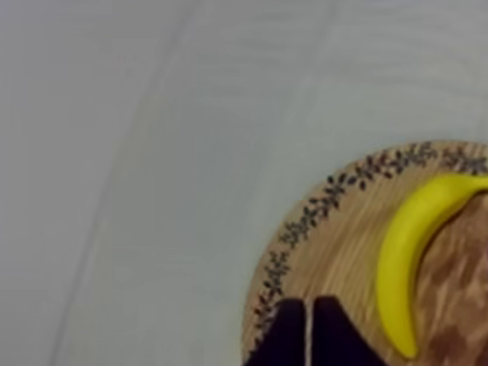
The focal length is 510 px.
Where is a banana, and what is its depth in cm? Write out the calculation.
Position in the image: (436, 200)
Edge pixels: (383, 328), (459, 174)
Size in the image = sqrt((459 - 383)^2 + (328 - 174)^2) = 172 px
Actual size ≈ 13.6 cm
Depth = focal length * actual size / size in the image = 510 * 13.6 / 172 = 40.3 cm
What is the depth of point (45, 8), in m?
0.42
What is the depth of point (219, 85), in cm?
53.5
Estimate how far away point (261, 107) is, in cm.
50.8
